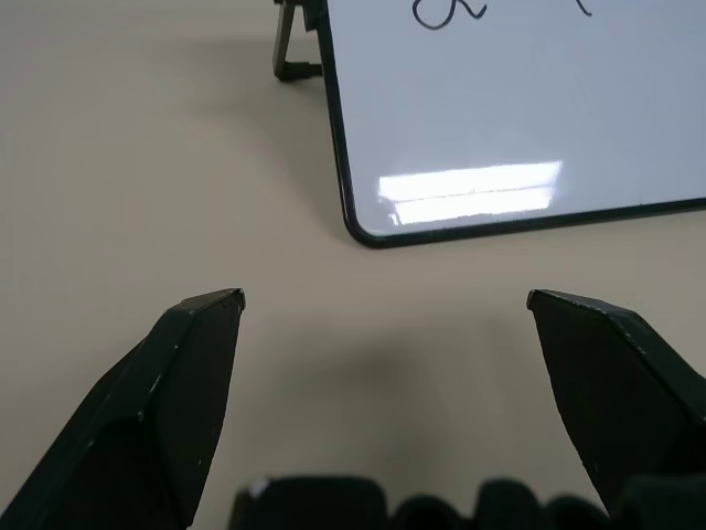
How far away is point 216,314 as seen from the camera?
0.084 m

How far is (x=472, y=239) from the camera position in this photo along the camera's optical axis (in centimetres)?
19.3

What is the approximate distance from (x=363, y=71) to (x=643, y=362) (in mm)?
170

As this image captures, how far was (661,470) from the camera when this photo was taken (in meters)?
0.063

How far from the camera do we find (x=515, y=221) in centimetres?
19.1

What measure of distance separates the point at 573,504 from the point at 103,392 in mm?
64

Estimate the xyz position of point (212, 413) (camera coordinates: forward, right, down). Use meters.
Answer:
(0.080, -0.026, 0.027)

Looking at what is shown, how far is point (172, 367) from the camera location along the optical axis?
0.065 m

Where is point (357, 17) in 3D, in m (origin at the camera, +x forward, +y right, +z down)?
(0.196, 0.003, -0.115)

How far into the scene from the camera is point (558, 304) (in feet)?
0.300

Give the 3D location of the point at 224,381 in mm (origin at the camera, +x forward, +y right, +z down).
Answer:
(87, -25, 22)

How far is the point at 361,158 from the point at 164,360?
0.143 metres

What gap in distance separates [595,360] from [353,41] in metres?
0.174

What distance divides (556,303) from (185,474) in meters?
0.078

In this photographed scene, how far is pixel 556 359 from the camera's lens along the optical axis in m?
0.091

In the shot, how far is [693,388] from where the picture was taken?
0.062 m

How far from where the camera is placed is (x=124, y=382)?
6.2 cm
